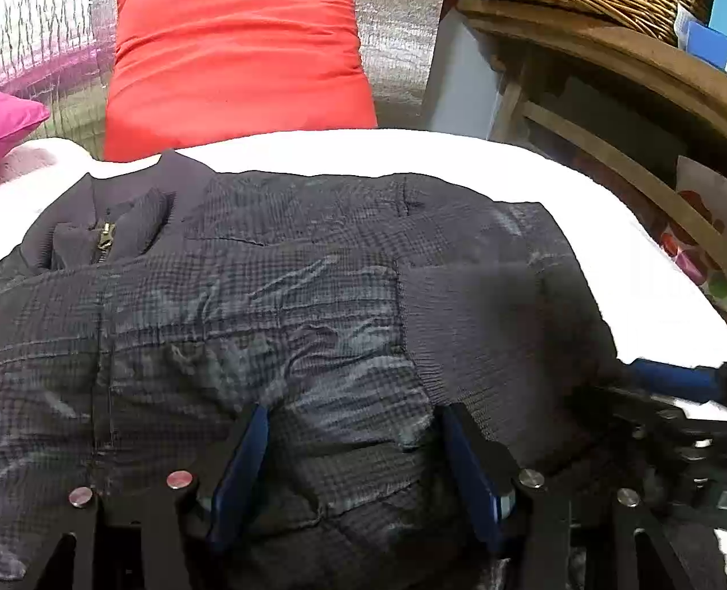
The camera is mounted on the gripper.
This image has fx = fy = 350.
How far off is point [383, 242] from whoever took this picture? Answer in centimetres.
16.9 centimetres.
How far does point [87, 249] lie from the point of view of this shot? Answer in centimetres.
That's 17.6 centimetres.
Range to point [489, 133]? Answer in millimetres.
It's about 821 millimetres away.
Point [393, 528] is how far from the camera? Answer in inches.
3.4 inches from the camera.
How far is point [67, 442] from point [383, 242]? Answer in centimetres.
The distance is about 15.9 centimetres.
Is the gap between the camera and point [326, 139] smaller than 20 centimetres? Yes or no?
No.
